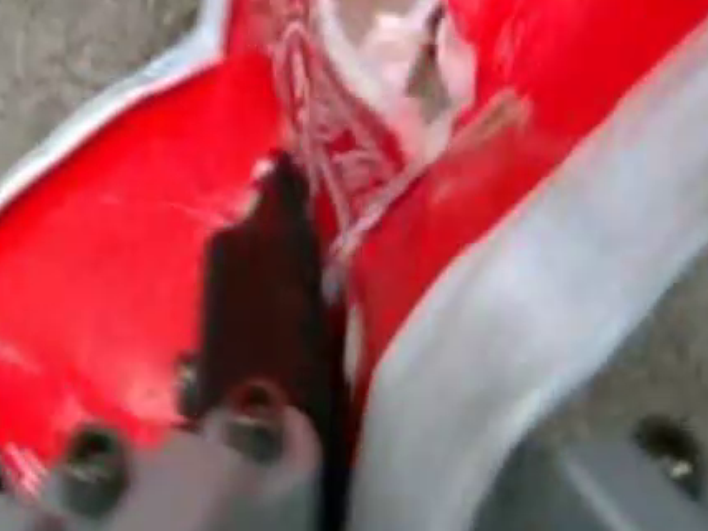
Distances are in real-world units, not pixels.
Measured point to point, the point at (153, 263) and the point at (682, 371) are 0.09 meters apart.
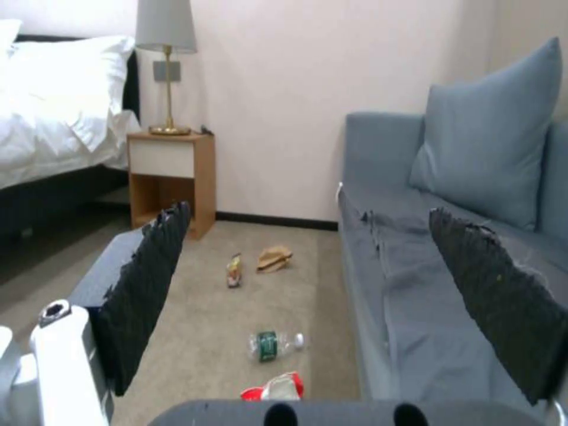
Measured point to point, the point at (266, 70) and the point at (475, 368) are 1.66 meters apart.
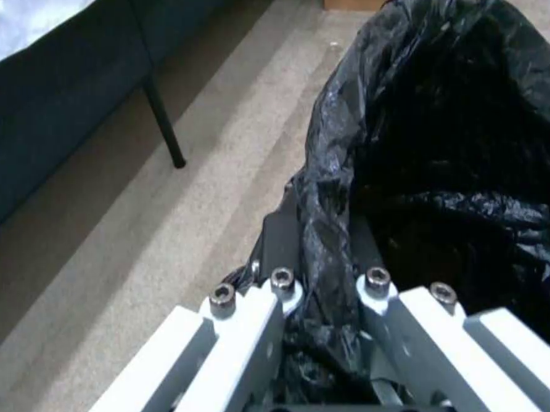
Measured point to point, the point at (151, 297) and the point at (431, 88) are 0.53 meters apart.
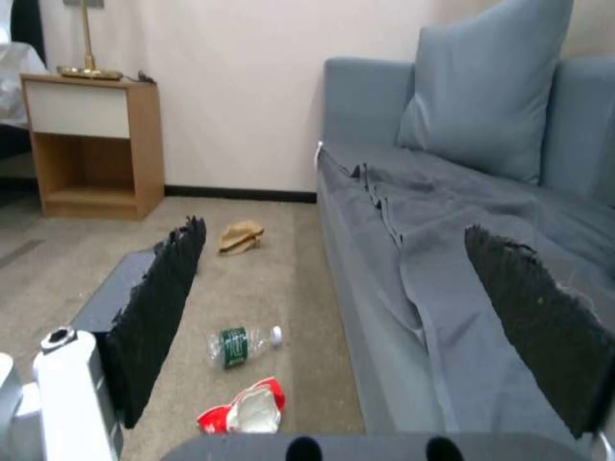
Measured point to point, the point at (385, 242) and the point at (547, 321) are 0.43 meters apart.
